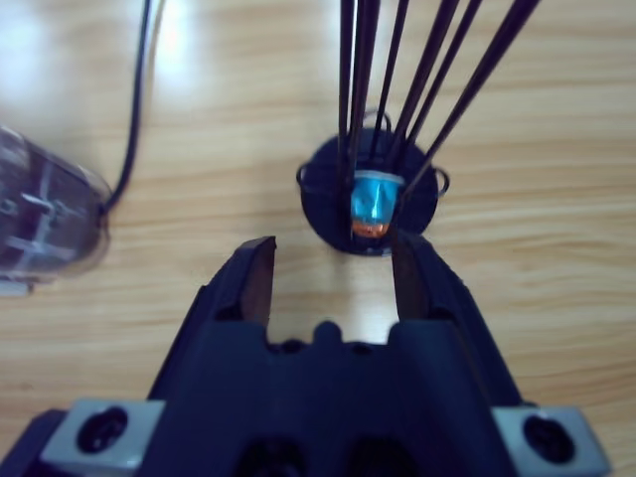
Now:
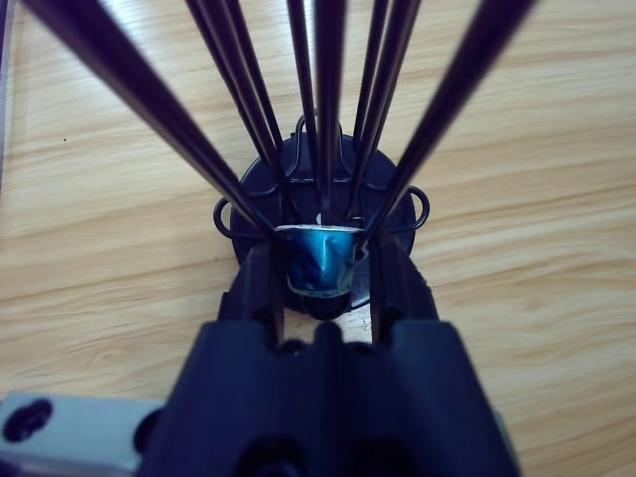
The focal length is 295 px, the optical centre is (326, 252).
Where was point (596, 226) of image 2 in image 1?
[583, 213]
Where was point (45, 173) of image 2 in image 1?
[173, 139]
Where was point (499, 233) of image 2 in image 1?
[502, 211]
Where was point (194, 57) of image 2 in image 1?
[285, 67]
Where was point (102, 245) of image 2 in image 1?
[210, 192]
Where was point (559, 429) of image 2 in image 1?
[541, 366]
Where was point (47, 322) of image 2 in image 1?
[165, 241]
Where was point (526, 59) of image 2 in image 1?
[536, 83]
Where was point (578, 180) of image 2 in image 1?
[571, 177]
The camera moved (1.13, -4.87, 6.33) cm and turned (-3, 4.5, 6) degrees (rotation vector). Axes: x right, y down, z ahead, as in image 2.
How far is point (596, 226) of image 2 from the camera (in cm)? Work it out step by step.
In image 1: (583, 213)
Lens distortion: small
Without the rotation = (583, 213) rotated by (3, -4.5, -6) degrees = (541, 176)
Shift in x = 541 - 596 = -55 px
Pixels from centre = 541 - 326 = 215 px
Depth = (focal length * move right - pixels from centre * move ahead) / shift = (295 * 1.13 - 215 * 6.33) / (-55) = (333.35 - 1360.95) / (-55) = -1027.6 / (-55) = 18.7 cm
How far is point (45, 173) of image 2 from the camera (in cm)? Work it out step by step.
In image 1: (173, 139)
Lens distortion: too large to triangulate
Depth: about 18.2 cm
